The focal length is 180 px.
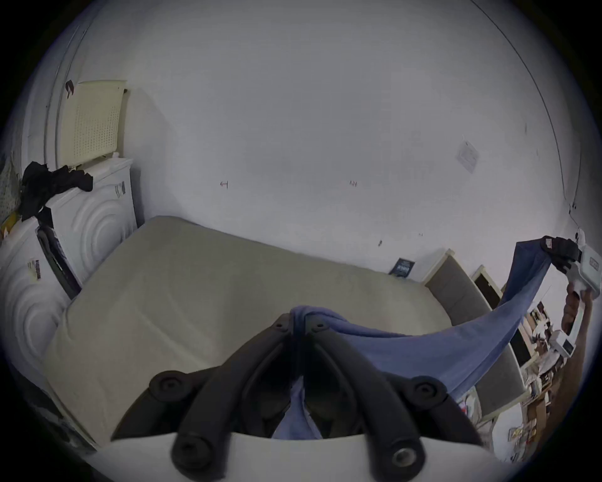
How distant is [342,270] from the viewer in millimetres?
1022

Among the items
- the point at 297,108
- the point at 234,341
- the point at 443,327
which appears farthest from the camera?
the point at 443,327

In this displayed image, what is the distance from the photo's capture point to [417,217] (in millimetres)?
941

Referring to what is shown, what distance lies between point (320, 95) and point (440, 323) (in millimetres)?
1416

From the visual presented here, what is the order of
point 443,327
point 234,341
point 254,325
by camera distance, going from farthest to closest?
point 443,327, point 254,325, point 234,341

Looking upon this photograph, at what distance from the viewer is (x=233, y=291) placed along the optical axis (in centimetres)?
66.9

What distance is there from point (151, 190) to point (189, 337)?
954 millimetres

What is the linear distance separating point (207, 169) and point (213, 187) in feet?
0.336

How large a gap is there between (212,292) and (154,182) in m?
0.825

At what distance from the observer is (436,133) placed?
0.662m

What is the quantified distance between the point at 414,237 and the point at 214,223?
4.152ft

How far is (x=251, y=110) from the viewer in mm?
655

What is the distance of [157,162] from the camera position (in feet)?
2.459

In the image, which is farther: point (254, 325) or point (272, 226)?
point (272, 226)

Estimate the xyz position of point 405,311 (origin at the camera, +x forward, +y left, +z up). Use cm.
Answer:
(86.8, -60.1, -40.1)

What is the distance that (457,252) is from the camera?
1.081m

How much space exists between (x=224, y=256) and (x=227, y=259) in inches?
0.81

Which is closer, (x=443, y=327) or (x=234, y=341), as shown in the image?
(x=234, y=341)

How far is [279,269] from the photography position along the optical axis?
86.9cm

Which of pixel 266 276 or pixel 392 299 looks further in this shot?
pixel 392 299

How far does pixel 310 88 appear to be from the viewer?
60.3cm

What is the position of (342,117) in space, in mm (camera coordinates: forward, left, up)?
(676, -189, 572)

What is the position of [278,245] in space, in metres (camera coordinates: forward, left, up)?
(1.054, 0.136, -0.020)
